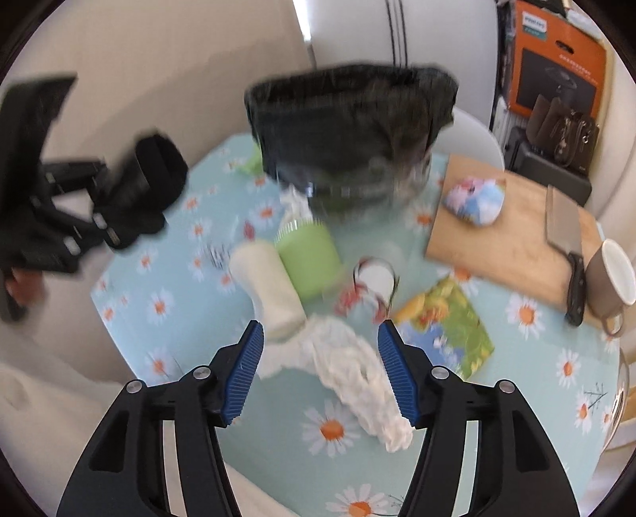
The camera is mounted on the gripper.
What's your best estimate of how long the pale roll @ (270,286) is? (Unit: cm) Somewhere around 10.8 centimeters.
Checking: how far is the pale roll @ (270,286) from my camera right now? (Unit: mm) Maybe 236 millimeters.
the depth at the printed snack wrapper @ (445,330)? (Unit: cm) Depth: 20.2 centimeters.
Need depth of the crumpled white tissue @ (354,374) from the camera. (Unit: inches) 8.2 inches from the camera.
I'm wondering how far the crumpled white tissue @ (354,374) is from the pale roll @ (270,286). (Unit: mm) Around 116 millimeters, point to point.
